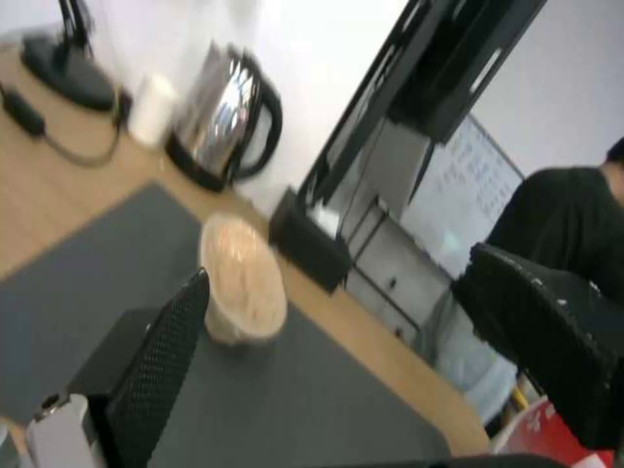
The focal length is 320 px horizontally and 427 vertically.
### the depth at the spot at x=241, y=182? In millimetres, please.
The spot at x=241, y=182 sits about 807 mm away.

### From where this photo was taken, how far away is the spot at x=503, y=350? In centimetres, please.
117.2 cm from the camera.

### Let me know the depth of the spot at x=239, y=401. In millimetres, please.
Depth: 408 mm.

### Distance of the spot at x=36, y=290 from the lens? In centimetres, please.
Somewhere near 32.2 cm.

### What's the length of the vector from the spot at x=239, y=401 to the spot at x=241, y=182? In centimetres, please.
Just about 48.6 cm.

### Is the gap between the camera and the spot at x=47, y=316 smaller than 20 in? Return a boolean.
true

